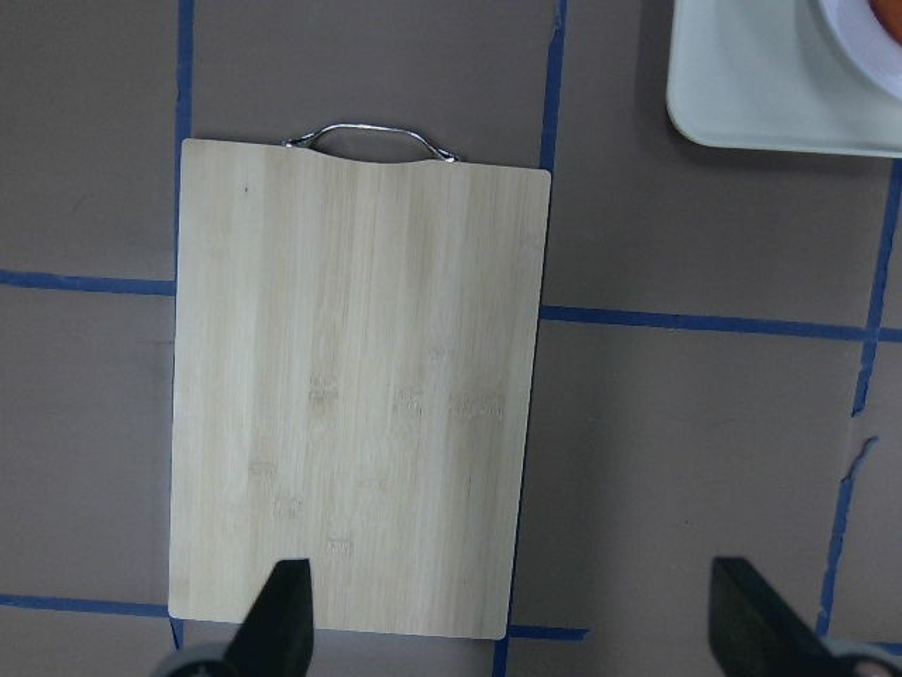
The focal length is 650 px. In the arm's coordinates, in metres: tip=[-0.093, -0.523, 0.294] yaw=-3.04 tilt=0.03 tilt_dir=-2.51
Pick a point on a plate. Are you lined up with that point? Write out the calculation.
Plate: pixel (860, 34)
Spot straight below the gripper: (464, 384)
Gap right in the image ≈ 0.264 m
Gap up in the image ≈ 0.225 m
Image right, in the arm's axes = (cos(yaw), sin(yaw)) = (cos(-3.04), sin(-3.04)) = (-0.995, -0.101)
Image up, in the arm's axes = (-sin(yaw), cos(yaw)) = (0.101, -0.995)
Move = gap right * image right + gap up * image up = 0.264 * (-0.995, -0.101) + 0.225 * (0.101, -0.995) = (-0.240, -0.251) m
Goal = tip + move = (-0.093, -0.523) + (-0.240, -0.251) = (-0.333, -0.774) m
Length of the move = sqrt((-0.240)^2 + (-0.251)^2) = 0.347 m
Lined up (within 0.02 m)? 0.347 >= 0.02, so no
